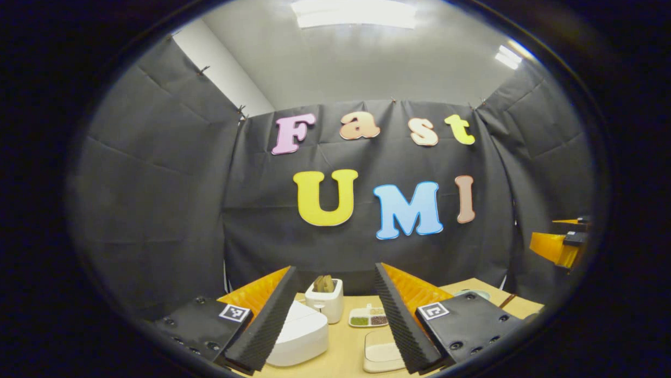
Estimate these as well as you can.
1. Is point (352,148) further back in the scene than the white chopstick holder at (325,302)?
Yes.
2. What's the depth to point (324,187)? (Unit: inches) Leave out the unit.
37.5
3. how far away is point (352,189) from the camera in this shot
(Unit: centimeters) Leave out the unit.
91.2
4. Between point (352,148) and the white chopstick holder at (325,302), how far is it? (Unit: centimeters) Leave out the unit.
88.8
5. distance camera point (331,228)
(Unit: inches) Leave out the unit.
34.6
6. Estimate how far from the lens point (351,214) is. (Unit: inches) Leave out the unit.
34.6
